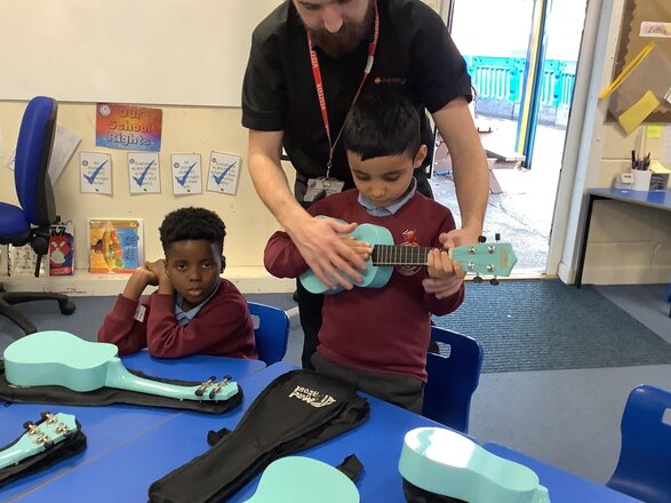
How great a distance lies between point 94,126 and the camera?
3.36 metres

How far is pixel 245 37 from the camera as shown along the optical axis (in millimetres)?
3293

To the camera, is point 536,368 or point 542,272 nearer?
point 536,368

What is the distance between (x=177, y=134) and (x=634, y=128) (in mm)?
2788

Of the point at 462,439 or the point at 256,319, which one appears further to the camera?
the point at 256,319

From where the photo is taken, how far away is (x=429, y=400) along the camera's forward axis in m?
1.70

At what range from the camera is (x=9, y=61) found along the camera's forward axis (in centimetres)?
316

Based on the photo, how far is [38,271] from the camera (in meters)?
3.41

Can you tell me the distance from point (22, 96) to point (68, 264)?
947 mm

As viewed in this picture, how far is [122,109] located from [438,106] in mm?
2308

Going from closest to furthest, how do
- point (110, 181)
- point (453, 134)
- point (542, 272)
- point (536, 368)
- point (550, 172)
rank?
1. point (453, 134)
2. point (536, 368)
3. point (110, 181)
4. point (542, 272)
5. point (550, 172)

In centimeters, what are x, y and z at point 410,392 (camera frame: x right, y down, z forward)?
(17, 32, 140)

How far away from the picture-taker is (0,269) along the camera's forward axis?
11.5ft

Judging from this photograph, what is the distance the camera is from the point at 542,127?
10319mm

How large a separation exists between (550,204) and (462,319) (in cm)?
308

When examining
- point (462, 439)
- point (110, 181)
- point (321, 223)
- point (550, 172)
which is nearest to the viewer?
point (462, 439)

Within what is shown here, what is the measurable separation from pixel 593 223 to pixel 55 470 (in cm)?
368

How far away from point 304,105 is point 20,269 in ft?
8.53

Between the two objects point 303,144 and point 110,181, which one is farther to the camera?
point 110,181

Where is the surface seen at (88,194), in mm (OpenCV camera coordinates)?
(-1408, -323, 3479)

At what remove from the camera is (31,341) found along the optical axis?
4.40 ft

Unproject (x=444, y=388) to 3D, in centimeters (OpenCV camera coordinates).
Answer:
(30, 38, 167)

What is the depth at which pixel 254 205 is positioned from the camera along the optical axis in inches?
143
